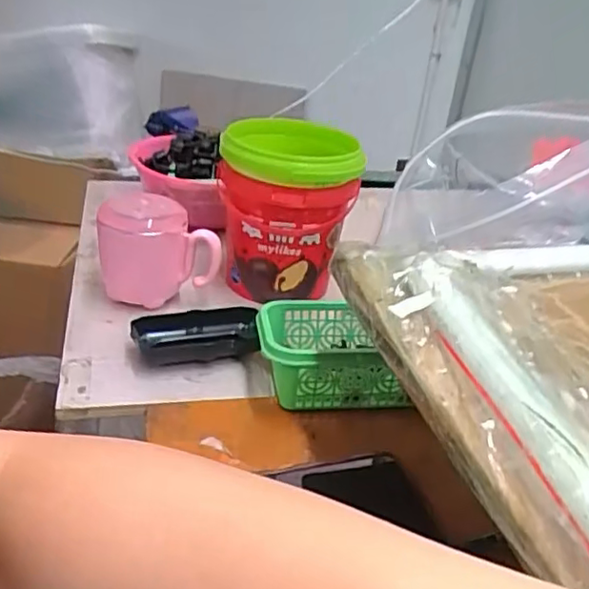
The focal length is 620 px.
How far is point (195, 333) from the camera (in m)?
0.511
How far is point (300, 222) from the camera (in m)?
0.555
